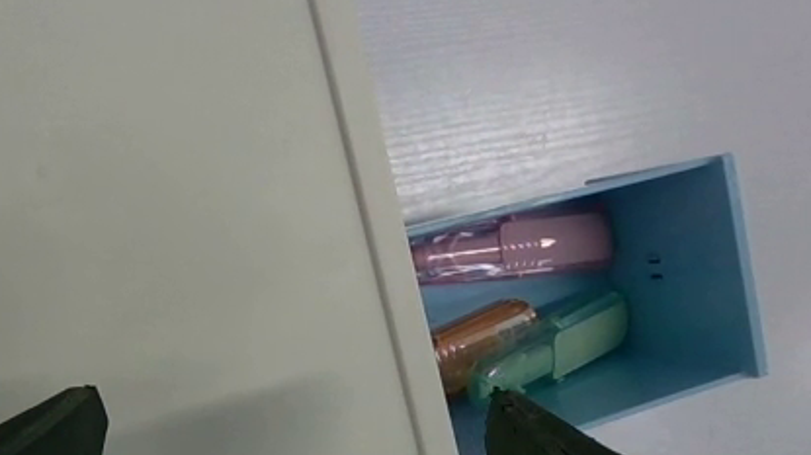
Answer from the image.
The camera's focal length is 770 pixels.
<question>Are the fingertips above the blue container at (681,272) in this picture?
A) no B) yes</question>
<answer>A</answer>
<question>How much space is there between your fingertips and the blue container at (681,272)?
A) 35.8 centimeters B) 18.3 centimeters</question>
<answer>B</answer>
